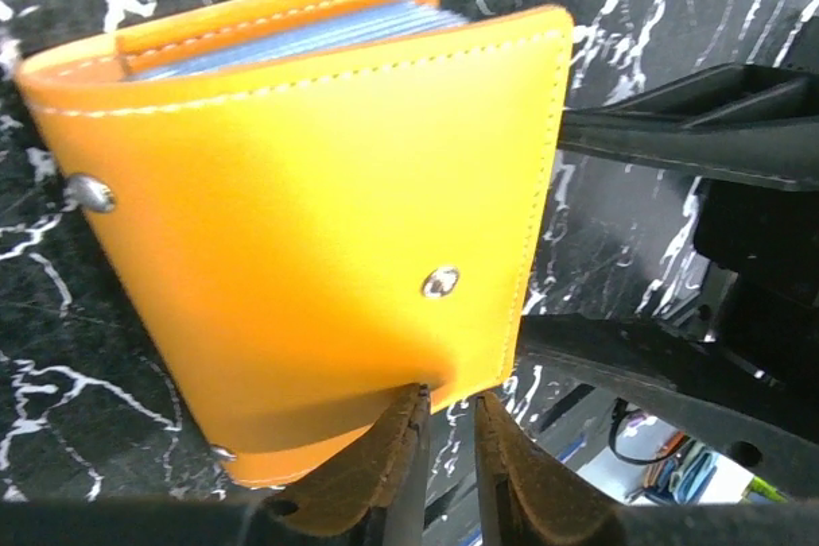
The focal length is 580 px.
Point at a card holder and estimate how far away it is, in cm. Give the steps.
Location: (323, 178)
Edges: (124, 286), (566, 79)
Apparent size = √((566 − 124)² + (286 − 79)²) = 488 px
True size ≈ 8.4 cm
Distance from the camera = focal length × true size ÷ apparent size = 580 × 8.4 ÷ 488 = 10.0 cm
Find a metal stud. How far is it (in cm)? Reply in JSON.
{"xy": [89, 192], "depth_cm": 8.1}
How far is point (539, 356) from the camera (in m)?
0.17
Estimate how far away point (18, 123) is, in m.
0.08
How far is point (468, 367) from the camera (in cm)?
15.2
